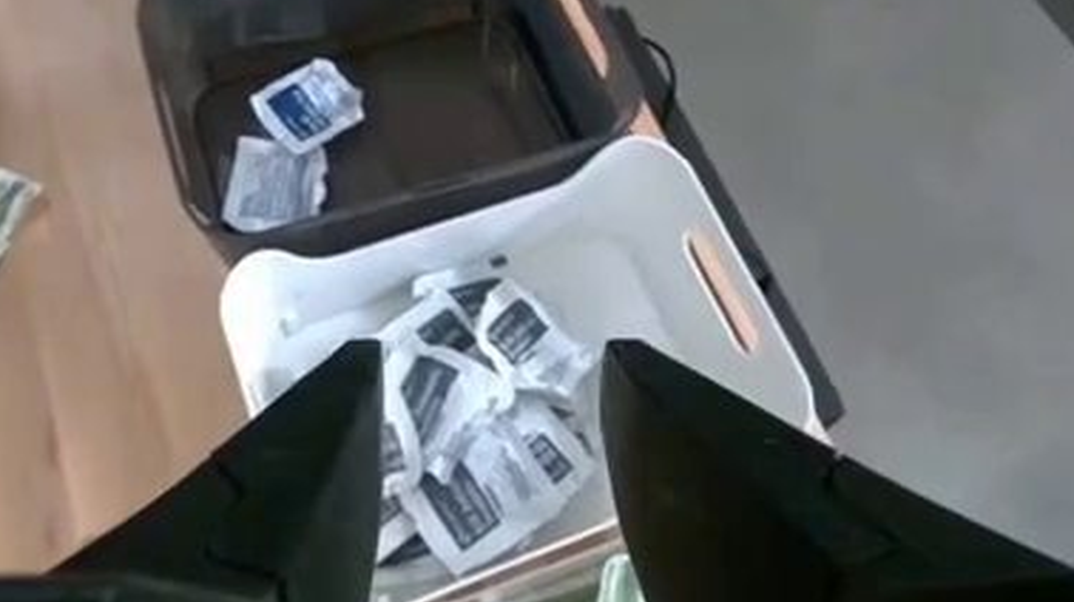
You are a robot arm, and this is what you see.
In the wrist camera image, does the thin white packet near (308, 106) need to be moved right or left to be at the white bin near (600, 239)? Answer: right
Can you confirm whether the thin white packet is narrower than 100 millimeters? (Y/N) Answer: Y
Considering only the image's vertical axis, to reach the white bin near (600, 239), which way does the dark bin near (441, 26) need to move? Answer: down
